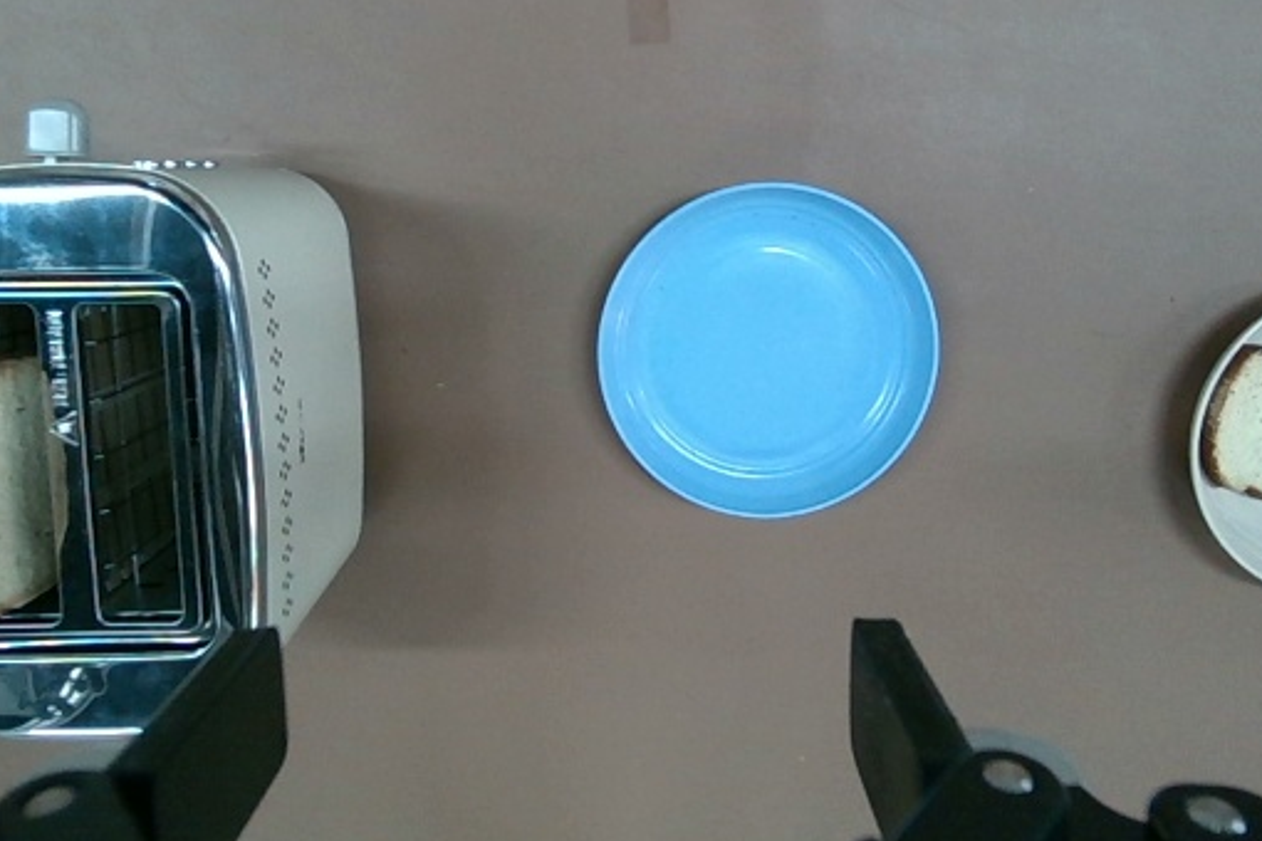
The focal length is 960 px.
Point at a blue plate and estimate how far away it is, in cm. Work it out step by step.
Pixel: (770, 327)
Opposite edges: (600, 350), (936, 350)
Span in the image = 936 − 600 = 336 px
Real span ≈ 19.8 cm
Depth = focal length × real span / span in the image = 960 × 19.8 / 336 = 56.6 cm
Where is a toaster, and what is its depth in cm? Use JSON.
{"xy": [176, 290], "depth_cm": 38.8}
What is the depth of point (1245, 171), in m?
0.570
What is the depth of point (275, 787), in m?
0.611
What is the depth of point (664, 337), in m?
0.569
